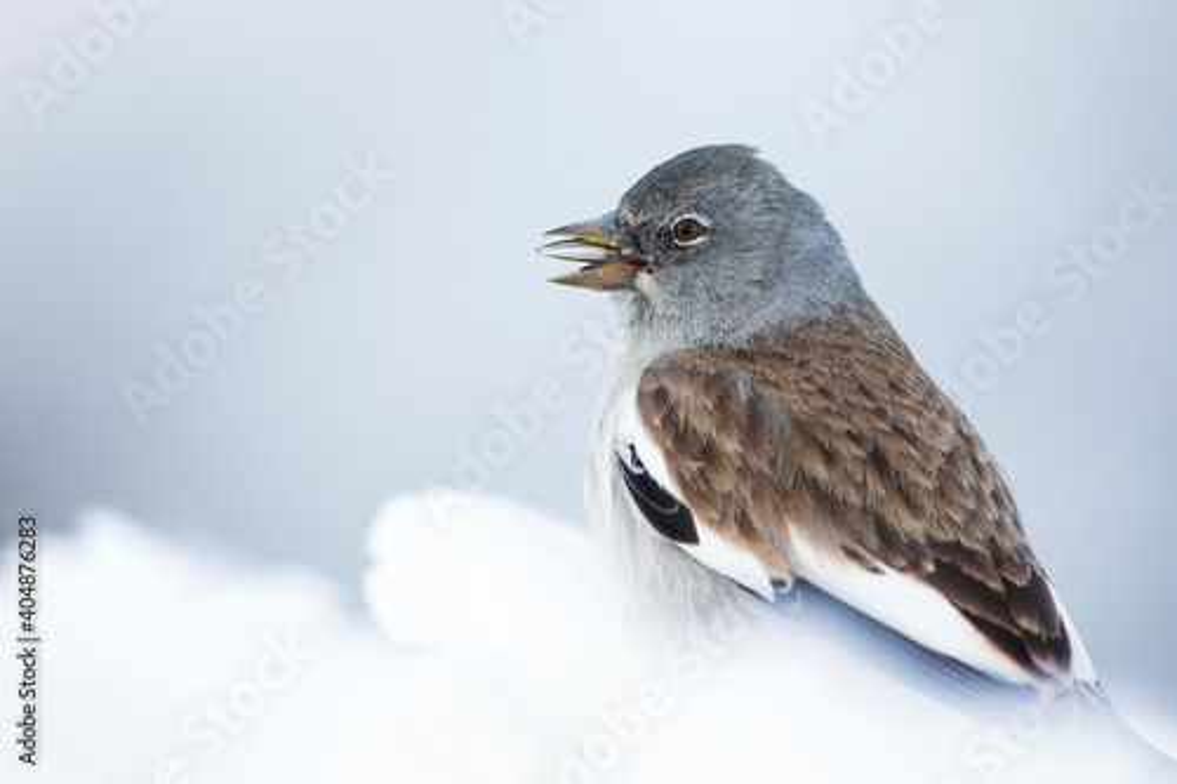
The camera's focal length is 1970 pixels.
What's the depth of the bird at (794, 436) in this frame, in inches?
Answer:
In this image, the depth of the bird at (794, 436) is roughly 9.7 in.
